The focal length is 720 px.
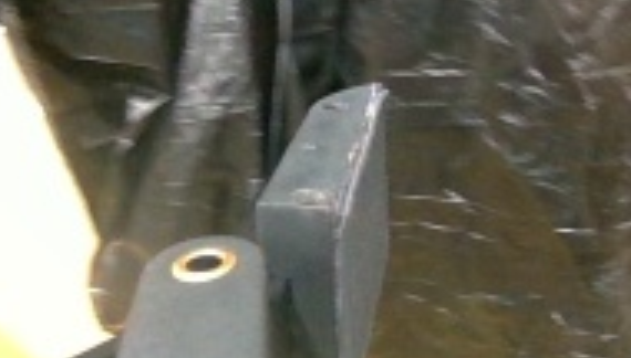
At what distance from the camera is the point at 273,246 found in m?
0.075

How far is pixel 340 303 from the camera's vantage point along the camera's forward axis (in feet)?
0.247

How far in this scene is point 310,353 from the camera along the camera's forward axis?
0.076 metres

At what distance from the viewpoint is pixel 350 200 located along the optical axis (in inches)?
2.99
